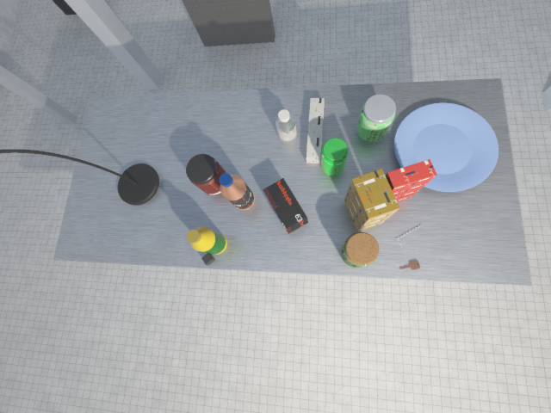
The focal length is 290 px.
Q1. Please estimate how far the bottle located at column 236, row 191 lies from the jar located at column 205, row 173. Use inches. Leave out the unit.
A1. 4.5

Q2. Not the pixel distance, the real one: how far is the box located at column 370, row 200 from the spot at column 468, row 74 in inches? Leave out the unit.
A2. 64.8

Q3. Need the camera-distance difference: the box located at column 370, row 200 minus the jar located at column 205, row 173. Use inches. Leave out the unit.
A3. -5.7

